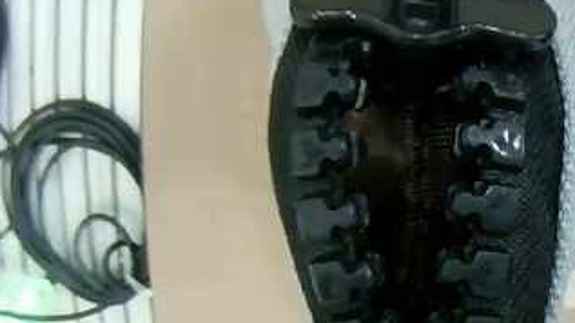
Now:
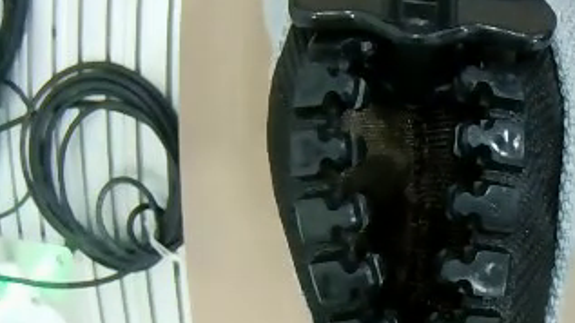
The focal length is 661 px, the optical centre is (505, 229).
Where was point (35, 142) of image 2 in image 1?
[15, 176]
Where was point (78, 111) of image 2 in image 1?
[56, 148]
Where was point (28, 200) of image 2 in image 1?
[9, 232]
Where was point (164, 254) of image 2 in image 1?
[139, 290]
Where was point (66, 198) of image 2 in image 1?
[45, 232]
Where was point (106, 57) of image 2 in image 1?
[81, 95]
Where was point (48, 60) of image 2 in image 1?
[26, 97]
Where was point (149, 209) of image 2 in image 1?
[125, 246]
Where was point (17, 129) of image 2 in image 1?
out of view
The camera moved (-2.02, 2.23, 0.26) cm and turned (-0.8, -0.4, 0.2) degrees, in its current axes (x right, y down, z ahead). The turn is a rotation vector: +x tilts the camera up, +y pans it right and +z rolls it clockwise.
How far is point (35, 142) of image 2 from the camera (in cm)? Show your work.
Match in image 1: (15, 176)
Lens distortion: too large to triangulate
Depth ≈ 42.8 cm
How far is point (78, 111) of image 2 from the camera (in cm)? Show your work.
Match in image 1: (56, 148)
Lens distortion: too large to triangulate
Depth ≈ 42.7 cm
